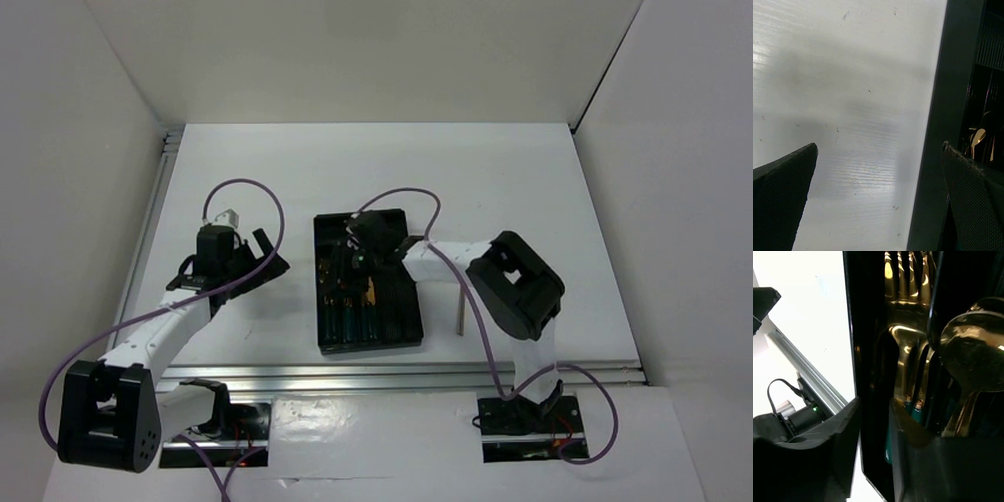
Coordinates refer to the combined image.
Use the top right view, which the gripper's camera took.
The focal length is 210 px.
Lateral offset, tool tip to the tray near 941,127, in cm? Number only. Use signs: + is left. -> -6.3
From the fingertips, how far forward (along the gripper axis) is the tray near 941,127, in cm? Number only. -> 5.9
